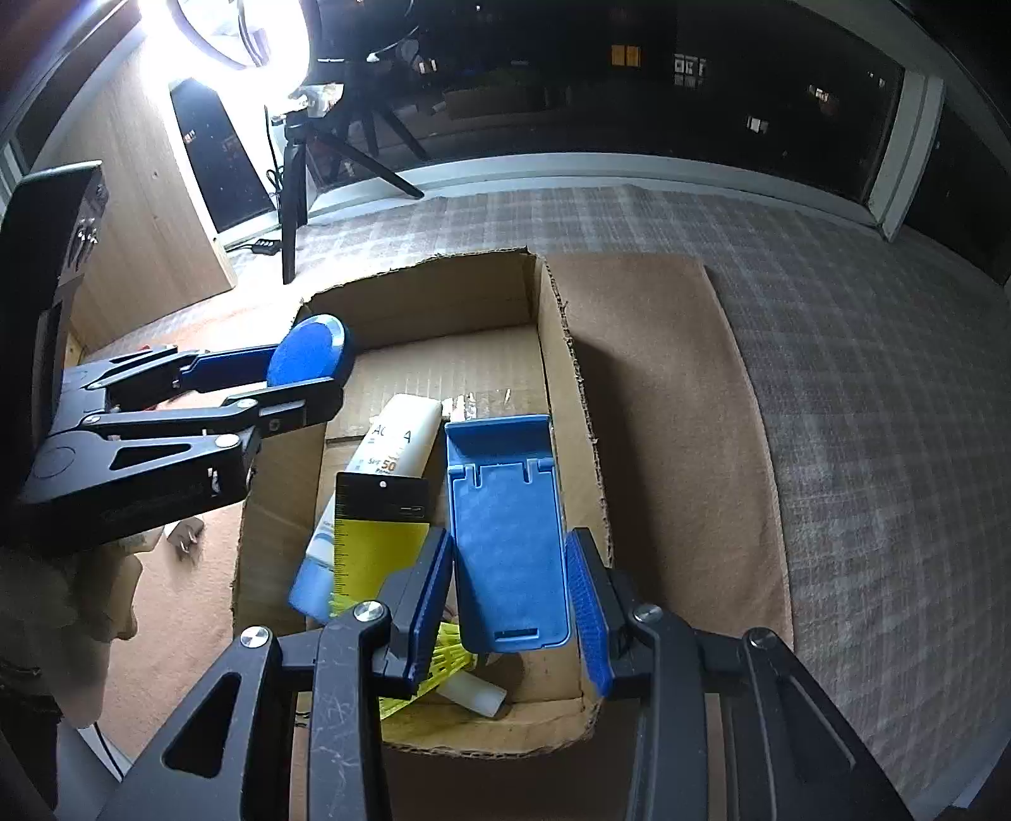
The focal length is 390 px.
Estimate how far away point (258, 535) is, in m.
0.16
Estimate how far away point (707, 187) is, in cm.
36.6
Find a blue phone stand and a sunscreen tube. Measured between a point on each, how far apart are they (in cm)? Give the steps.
Blue phone stand: at (506, 525), depth ≈ 11.2 cm
Sunscreen tube: at (386, 468), depth ≈ 18.9 cm
Difference in the image plane ≈ 6.1 cm
Depth difference = 18.9 − 11.2 = 7.7 cm
Distance = √(difference in the image plane² + depth difference²) = √(6.1² + 7.7²) = 9.8 cm
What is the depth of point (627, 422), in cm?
22.0
